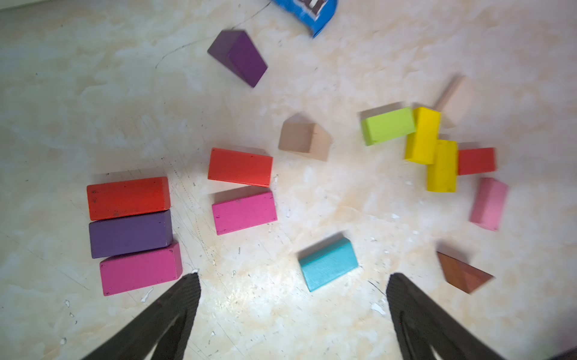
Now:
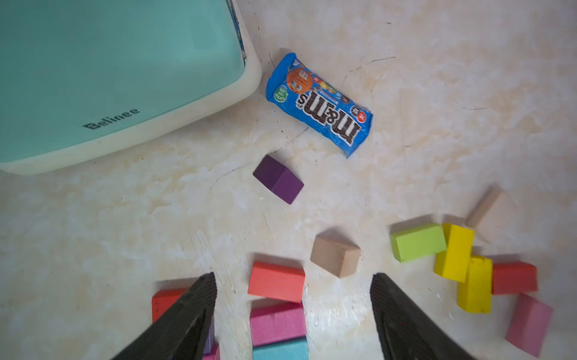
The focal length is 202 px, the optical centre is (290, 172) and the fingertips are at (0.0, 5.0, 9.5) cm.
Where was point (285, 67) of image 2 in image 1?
out of view
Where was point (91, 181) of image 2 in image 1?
out of view
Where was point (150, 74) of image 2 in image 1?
out of view
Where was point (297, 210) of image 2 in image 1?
[262, 94]
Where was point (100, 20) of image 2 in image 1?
out of view
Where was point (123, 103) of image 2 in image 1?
out of view
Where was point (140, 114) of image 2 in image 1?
out of view
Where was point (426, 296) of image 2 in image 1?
[398, 184]
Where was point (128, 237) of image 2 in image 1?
[50, 123]
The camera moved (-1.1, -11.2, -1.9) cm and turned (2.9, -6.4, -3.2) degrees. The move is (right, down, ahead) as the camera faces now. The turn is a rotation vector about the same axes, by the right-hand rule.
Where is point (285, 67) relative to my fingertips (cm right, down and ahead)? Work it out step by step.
Match in image 1: out of view, so can't triangulate
Estimated depth: about 23.9 cm
Right of the camera: about -0.6 cm
Down from the camera: about -11.7 cm
From the fingertips = (right, down, depth) - fingertips = (-0.6, -11.7, 23.9) - (0.0, 5.0, 9.5) = (-0.6, -16.7, 14.4) cm
Between the fingers? no
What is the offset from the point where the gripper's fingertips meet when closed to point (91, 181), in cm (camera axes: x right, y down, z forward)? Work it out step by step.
Match in image 1: out of view, so can't triangulate
Estimated depth: about 22.6 cm
Right of the camera = (x - centre x) * depth / focal length = (91 - 290) * 22.6 / 202 = -22.3 cm
Down from the camera = (y - centre y) * depth / focal length = (181 - 172) * 22.6 / 202 = 1.0 cm
From the fingertips = (right, down, depth) - fingertips = (-22.3, 1.0, 22.6) - (0.0, 5.0, 9.5) = (-22.3, -4.0, 13.1) cm
Between the fingers? no
